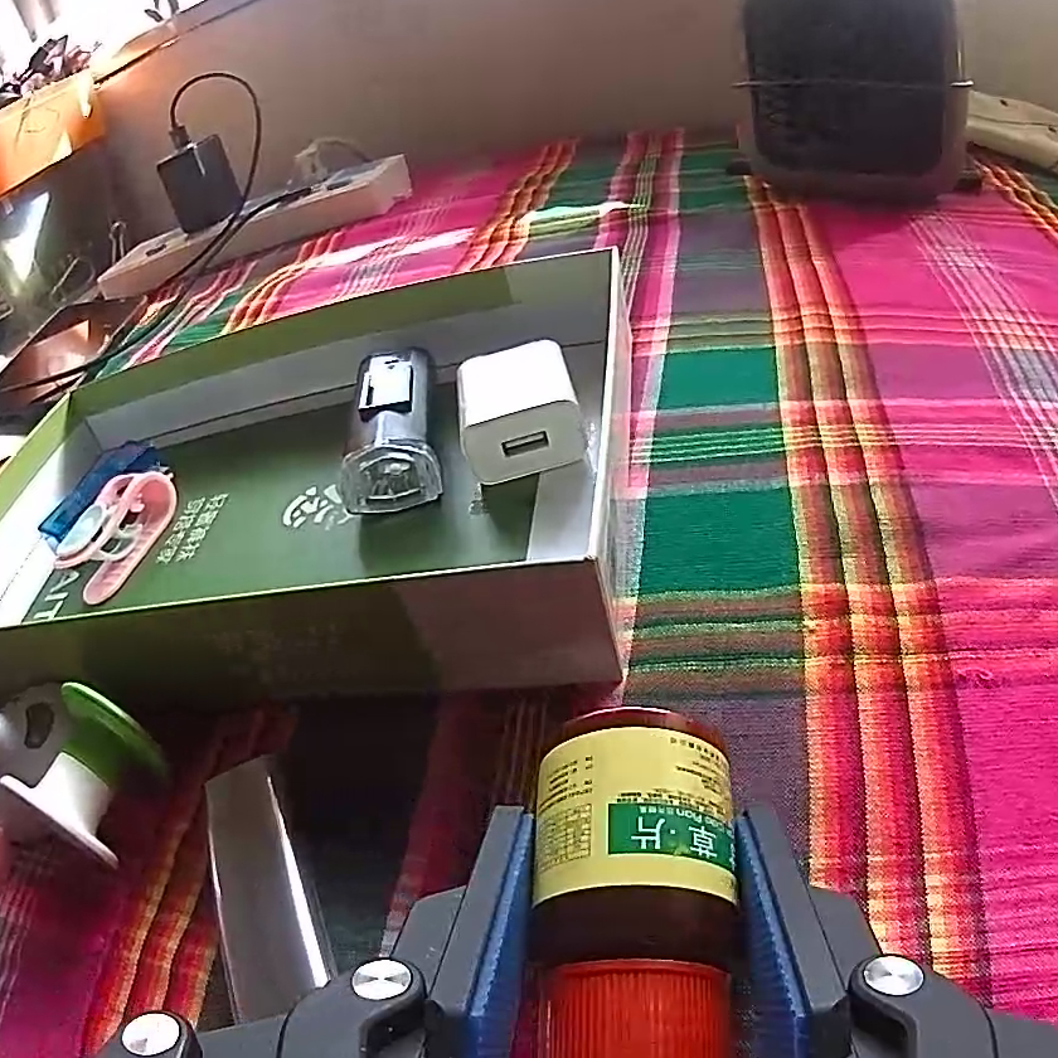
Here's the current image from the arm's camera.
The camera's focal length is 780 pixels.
If the photo were rotated 180 degrees, which side would the green box at (263, 595) end up on, right or left?
Right

If the green box at (263, 595) is the target, which direction of camera turn would worsen the aim, left or right?
Right

